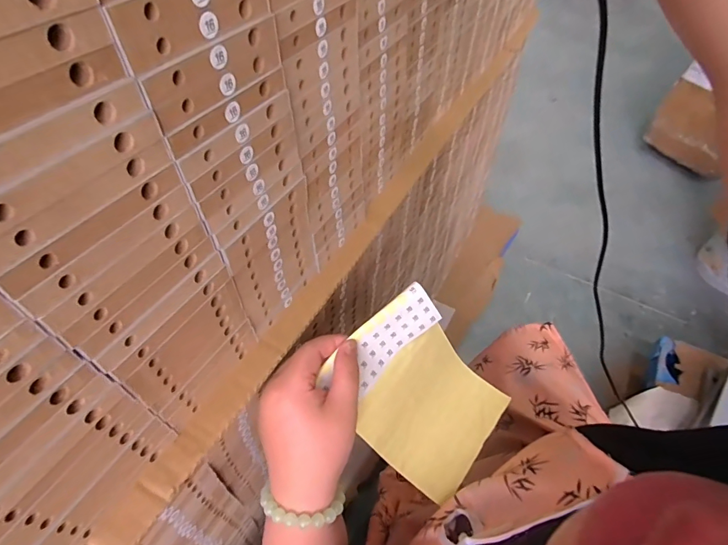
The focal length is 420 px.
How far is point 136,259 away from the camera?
7.72 inches

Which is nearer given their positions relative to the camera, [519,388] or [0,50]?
[0,50]

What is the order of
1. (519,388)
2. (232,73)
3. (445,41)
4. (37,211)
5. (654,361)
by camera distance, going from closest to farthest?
(37,211), (232,73), (445,41), (519,388), (654,361)

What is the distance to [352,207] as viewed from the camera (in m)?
0.39

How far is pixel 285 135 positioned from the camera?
0.25 m

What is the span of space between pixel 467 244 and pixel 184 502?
3.043 feet

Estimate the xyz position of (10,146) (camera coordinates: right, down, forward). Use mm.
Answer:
(-111, -40, 138)

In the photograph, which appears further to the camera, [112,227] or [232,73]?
[232,73]

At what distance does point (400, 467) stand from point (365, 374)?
107 millimetres

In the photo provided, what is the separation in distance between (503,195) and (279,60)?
1292 mm

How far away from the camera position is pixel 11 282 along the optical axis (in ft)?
0.51

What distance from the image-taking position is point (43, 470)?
0.20 metres

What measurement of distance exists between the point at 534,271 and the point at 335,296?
93.3 centimetres

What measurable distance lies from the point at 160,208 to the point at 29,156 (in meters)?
0.06

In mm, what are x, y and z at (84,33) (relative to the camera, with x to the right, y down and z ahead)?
(-93, -80, 146)

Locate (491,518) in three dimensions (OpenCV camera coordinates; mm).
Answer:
(96, 184, 302)

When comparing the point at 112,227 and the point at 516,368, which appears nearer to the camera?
the point at 112,227

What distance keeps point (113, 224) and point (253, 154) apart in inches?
3.33

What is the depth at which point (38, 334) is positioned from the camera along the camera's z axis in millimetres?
171

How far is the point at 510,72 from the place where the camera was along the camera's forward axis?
0.76m

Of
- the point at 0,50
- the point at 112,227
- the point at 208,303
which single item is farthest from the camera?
the point at 208,303

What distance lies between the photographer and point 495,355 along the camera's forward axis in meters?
0.67

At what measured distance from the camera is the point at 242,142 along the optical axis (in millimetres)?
224
